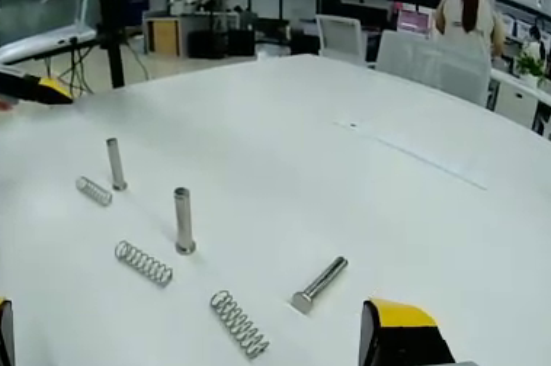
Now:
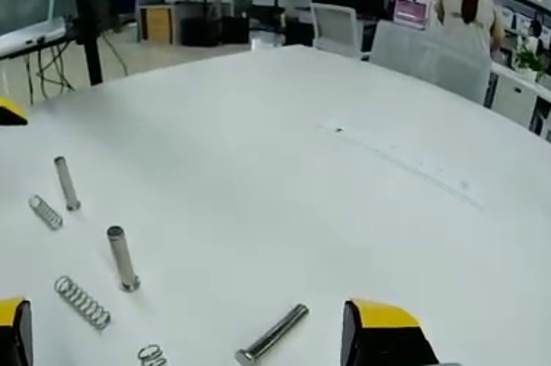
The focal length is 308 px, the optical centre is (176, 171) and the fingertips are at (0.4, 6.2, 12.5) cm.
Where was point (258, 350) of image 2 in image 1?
[311, 292]
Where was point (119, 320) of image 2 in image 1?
[180, 278]
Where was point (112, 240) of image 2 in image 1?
[178, 199]
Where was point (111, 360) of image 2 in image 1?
[174, 313]
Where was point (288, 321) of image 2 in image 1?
[332, 270]
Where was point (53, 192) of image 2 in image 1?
[99, 174]
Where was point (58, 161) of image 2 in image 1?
[110, 143]
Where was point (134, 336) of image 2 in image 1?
[195, 292]
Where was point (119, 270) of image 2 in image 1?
[180, 232]
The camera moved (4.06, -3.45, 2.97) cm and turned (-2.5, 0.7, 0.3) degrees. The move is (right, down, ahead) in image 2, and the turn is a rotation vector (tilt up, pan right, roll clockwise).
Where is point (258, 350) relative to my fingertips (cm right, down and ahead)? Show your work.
Match in image 1: (311, 292)
Lens distortion: too large to triangulate
Depth by eye ≈ 16.3 cm
Right of the camera ≈ 5.0 cm
Down from the camera ≈ 11.1 cm
From the fingertips = (right, down, depth) − fingertips = (5.0, 11.1, 16.3) − (0.4, 6.2, 12.5) = (4.6, 4.9, 3.8) cm
Would the fingertips close on that exact spot? no
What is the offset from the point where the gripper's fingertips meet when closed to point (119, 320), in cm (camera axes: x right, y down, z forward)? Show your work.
Match in image 1: (180, 278)
Lens distortion: too large to triangulate
Depth by eye ≈ 19.7 cm
Right of the camera ≈ -4.0 cm
Down from the camera ≈ 10.5 cm
From the fingertips = (right, down, depth) − fingertips = (-4.0, 10.5, 19.7) − (0.4, 6.2, 12.5) = (-4.4, 4.3, 7.2) cm
Would the fingertips close on that exact spot? no
